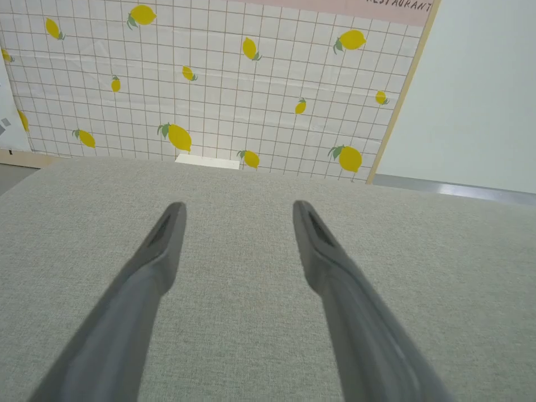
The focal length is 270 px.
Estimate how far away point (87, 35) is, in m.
0.81
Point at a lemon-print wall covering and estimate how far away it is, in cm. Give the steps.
Pixel: (258, 82)
Edges: (13, 91), (401, 91)
Size in pixels = 401 - 13 = 388 px
True size ≈ 126.9 cm
Distance = focal length × true size / size in pixels = 270 × 126.9 / 388 = 88.3 cm
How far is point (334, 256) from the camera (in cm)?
8.2
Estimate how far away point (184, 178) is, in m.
0.41
